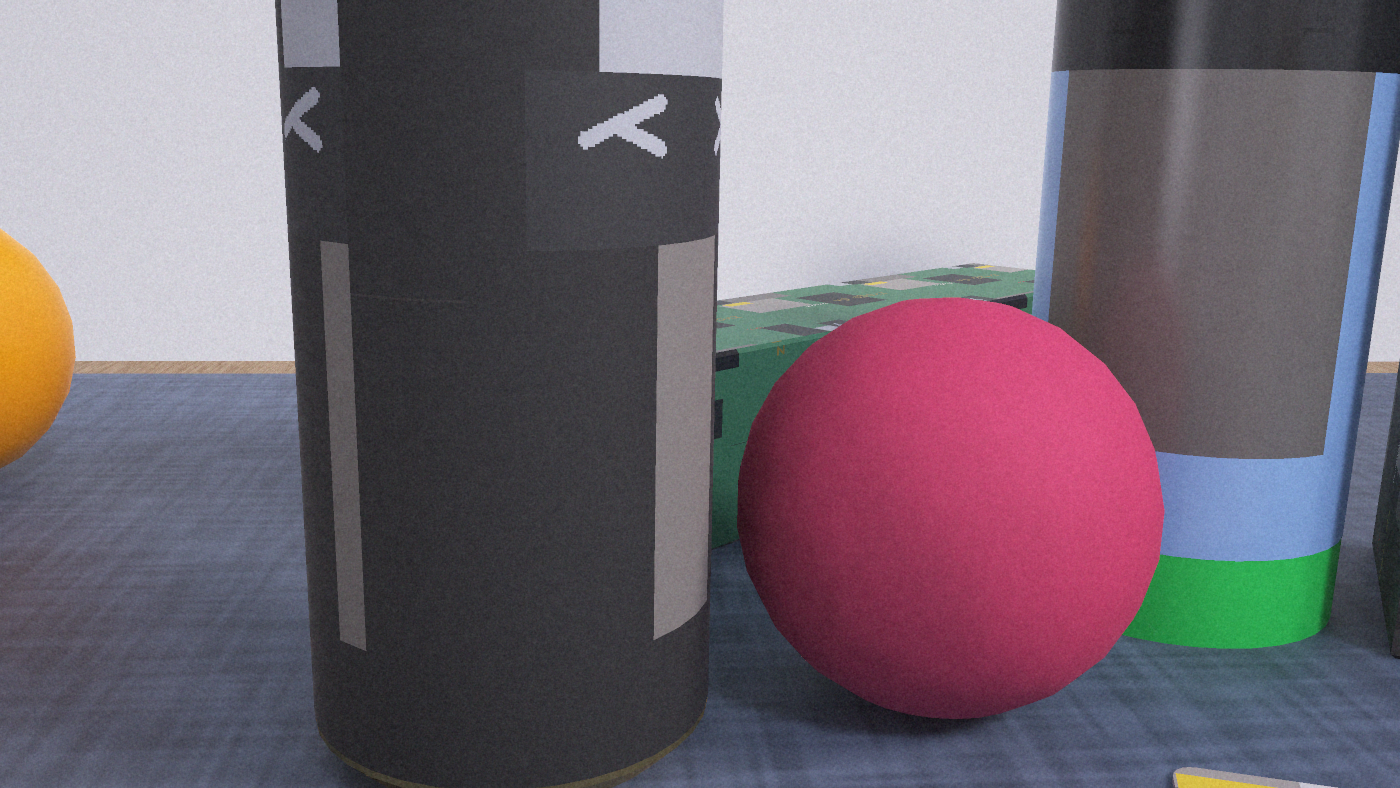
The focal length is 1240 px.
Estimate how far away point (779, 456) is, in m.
0.161
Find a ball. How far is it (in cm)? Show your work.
Location: (950, 507)
Edge pixels: (749, 576), (1150, 439)
Size in the image = √((1150 - 749)² + (576 - 439)²) = 424 px
Real size ≈ 5.5 cm
Distance from the camera = focal length · real size / size in the image = 1240 · 5.5 / 424 = 16.1 cm
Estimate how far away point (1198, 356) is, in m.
0.191
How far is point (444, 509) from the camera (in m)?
0.138
